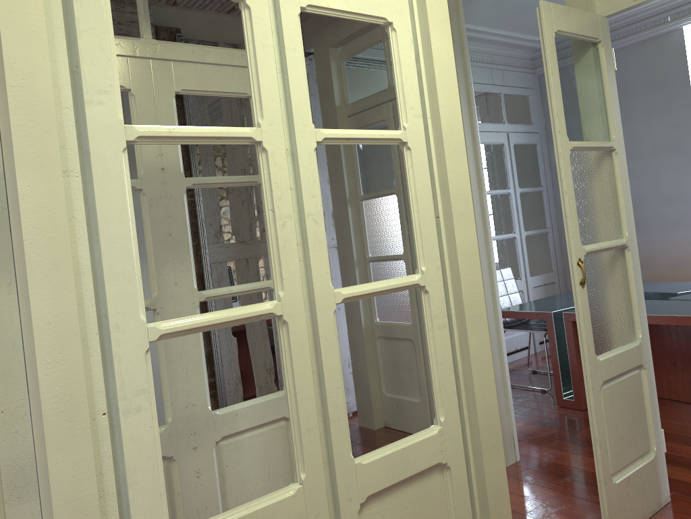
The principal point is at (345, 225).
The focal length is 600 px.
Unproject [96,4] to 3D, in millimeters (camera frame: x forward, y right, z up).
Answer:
(1280, -534, 474)

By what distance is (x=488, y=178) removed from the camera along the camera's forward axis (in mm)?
5636

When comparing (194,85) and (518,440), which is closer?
(194,85)

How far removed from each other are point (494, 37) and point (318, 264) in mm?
4536

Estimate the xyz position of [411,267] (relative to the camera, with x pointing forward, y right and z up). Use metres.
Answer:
(3.83, 0.43, -0.27)

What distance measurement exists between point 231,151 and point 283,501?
2981 mm

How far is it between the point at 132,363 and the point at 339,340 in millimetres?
3339

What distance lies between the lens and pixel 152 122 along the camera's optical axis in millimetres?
2213

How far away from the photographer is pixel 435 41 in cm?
187

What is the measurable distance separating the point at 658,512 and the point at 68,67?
9.23ft

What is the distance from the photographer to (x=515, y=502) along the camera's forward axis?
2.82 m

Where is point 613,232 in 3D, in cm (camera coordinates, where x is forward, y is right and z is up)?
(259, 116, -3)

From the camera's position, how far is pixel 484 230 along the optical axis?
10.8 feet

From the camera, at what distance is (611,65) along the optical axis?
268 cm

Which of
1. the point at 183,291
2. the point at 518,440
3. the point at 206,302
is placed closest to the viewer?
the point at 183,291

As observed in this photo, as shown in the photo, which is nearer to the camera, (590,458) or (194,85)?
(194,85)

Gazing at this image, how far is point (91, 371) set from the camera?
47.6 inches

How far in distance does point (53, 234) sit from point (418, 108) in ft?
3.66

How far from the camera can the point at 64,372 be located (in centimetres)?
114

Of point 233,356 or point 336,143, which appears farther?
point 233,356

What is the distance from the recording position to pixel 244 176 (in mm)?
2437

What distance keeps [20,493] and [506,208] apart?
15.7 feet

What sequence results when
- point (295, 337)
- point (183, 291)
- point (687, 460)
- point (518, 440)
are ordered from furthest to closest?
point (518, 440), point (687, 460), point (183, 291), point (295, 337)
